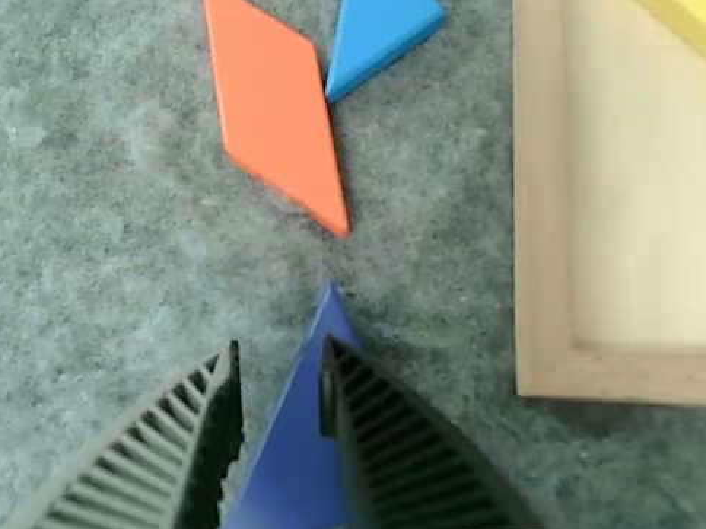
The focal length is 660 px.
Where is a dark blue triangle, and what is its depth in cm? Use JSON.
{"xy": [289, 468], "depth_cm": 13.8}
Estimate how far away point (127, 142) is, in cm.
16.6
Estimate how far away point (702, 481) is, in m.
0.136
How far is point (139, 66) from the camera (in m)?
0.171
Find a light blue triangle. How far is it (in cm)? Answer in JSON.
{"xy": [378, 9], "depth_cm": 15.7}
